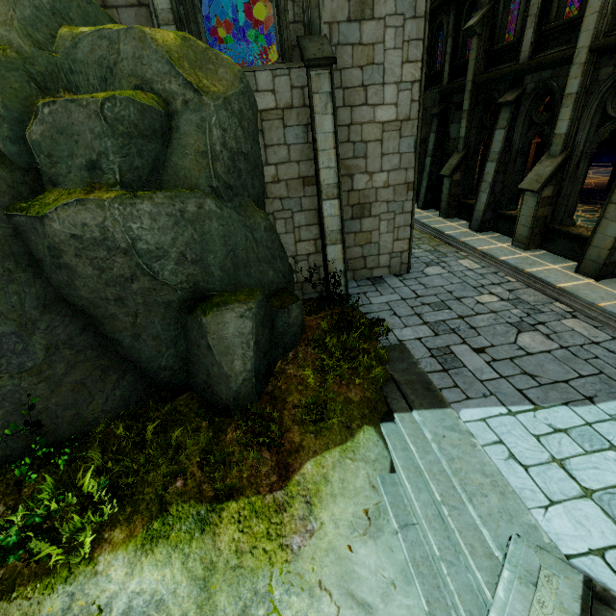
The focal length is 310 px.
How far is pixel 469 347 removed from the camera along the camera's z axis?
6816 millimetres

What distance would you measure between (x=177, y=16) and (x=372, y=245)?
23.9ft

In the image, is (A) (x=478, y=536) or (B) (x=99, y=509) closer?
(A) (x=478, y=536)

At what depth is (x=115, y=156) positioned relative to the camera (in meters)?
4.73

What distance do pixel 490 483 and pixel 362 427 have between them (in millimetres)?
2024

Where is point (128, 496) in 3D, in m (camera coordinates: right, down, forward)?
(-2.72, 2.85, 4.67)

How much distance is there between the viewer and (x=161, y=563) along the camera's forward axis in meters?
4.10

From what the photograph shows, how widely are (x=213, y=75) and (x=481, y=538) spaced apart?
26.5ft

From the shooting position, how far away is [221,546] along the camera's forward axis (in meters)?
4.33

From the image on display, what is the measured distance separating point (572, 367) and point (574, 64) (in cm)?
856

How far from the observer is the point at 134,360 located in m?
5.73

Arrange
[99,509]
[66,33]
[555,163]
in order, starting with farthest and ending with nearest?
[555,163] → [66,33] → [99,509]

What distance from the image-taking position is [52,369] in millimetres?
4949

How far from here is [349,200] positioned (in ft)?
30.4

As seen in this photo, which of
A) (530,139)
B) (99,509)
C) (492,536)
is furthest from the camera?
(530,139)

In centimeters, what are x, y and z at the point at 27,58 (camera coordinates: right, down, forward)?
(-457, -407, 502)

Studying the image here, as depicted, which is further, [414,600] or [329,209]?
[329,209]

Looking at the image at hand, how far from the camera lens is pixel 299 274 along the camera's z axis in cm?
917

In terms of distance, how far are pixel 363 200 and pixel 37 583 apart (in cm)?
997

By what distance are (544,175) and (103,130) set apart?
11521mm

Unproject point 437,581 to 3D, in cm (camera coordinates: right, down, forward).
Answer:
(158, 334, 375)

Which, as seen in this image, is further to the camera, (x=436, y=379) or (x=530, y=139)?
(x=530, y=139)

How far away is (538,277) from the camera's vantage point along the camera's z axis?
8.83m
